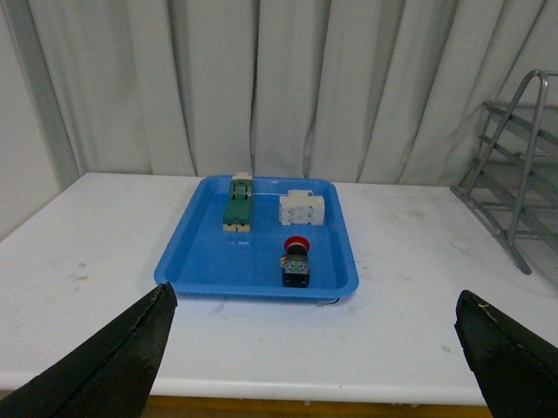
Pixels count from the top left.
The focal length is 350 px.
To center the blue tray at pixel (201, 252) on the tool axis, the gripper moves 12.6 cm to the left and 24.8 cm down.
